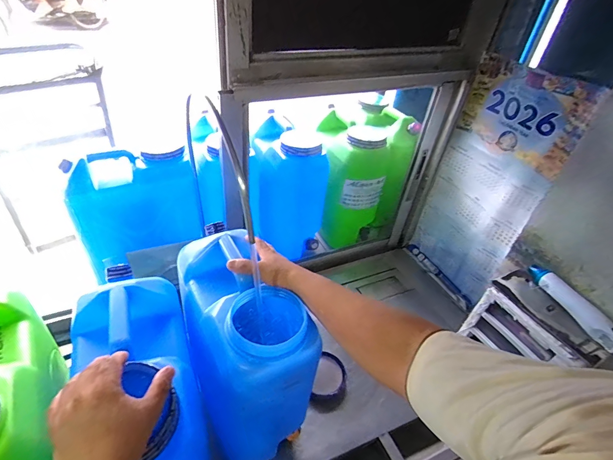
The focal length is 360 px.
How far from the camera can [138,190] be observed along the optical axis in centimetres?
87.7

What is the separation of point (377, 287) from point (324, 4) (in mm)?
901

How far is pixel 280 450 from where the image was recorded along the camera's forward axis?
2.423 feet

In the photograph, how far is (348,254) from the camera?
1204 millimetres

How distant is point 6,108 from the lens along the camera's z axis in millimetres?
945

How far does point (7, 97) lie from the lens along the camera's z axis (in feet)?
3.07

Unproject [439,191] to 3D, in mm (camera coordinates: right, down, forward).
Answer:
(396, -116, 1099)

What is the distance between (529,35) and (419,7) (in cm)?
80.5

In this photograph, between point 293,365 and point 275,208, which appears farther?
point 275,208

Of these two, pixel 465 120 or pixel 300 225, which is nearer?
pixel 465 120

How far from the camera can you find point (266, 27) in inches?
51.02

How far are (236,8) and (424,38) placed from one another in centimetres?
57.1

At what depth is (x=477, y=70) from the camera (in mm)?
910

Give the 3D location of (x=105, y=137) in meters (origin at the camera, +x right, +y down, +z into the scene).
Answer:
(-0.684, -0.314, 1.157)

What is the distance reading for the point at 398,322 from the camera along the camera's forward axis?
437 mm

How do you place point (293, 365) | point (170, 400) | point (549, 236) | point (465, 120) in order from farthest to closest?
point (465, 120) → point (549, 236) → point (293, 365) → point (170, 400)

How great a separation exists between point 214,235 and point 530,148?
73.0 cm

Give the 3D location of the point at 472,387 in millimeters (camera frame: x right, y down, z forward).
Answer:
(144, 138, 322)

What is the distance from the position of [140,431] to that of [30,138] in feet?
3.49

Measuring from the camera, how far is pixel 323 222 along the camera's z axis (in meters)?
1.24

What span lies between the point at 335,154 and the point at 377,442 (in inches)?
29.29

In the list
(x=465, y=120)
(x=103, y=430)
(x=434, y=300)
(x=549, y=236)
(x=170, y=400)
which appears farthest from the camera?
(x=434, y=300)

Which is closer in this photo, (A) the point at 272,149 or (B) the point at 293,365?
(B) the point at 293,365
